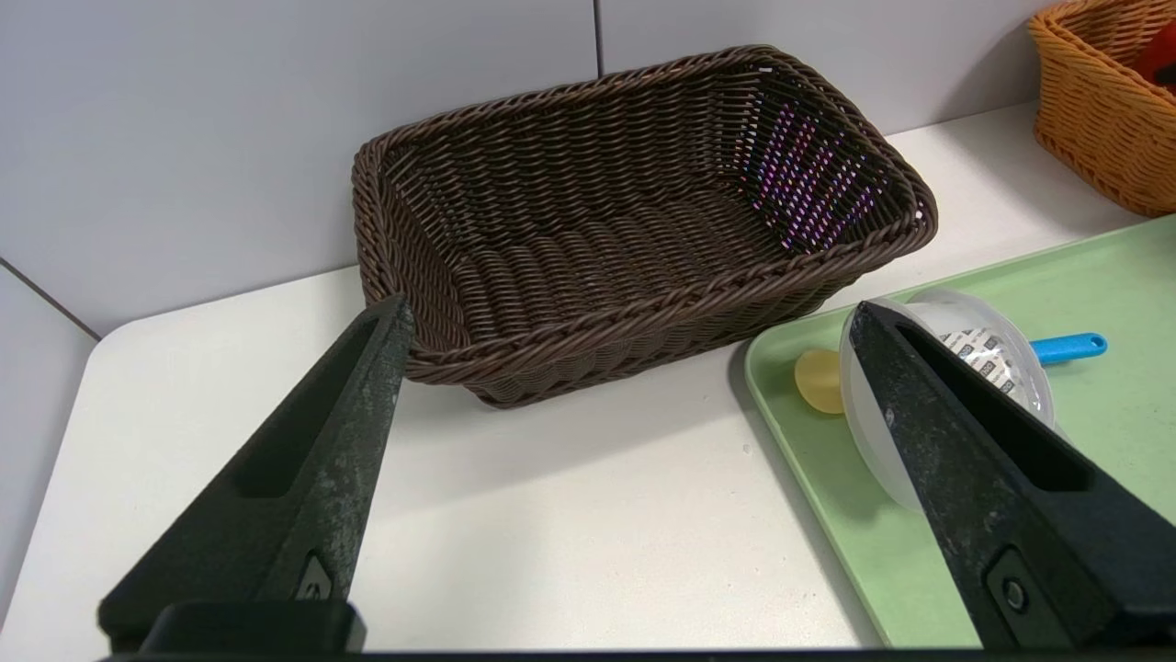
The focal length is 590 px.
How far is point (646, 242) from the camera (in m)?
0.430
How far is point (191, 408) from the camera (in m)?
0.390
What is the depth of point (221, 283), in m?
0.438
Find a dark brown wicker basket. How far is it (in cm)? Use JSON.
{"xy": [633, 229], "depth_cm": 44.0}
